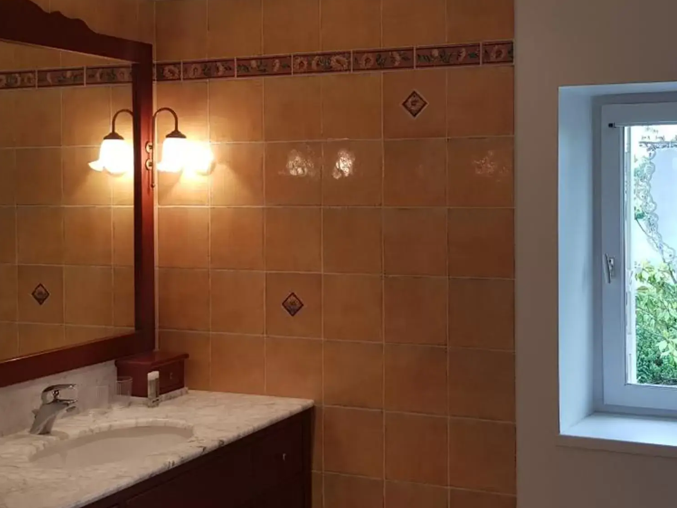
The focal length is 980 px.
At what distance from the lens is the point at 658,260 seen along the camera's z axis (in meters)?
2.99

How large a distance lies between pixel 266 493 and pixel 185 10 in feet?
5.24

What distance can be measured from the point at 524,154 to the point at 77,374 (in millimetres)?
1509

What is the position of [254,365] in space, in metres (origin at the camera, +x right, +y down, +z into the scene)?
(-0.27, 0.36, 3.26)

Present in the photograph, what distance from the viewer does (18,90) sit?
2.81m

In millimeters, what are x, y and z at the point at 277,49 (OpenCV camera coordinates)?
(-194, -659, 3147)

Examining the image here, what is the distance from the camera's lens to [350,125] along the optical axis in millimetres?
3049

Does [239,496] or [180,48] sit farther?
[180,48]

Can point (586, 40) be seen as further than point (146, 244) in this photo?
No

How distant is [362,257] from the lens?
3.05 m

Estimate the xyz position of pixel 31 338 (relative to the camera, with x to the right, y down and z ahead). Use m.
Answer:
(-0.87, 0.24, 2.86)

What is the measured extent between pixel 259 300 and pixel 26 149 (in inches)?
34.0

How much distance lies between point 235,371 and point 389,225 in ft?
2.44

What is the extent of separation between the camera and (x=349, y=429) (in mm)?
3116

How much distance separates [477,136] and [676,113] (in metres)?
0.62

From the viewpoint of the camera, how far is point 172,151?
3.26m

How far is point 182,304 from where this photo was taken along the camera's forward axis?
3.37 meters

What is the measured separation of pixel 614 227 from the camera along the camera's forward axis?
118 inches

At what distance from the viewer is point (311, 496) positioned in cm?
319

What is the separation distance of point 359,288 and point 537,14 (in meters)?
0.99
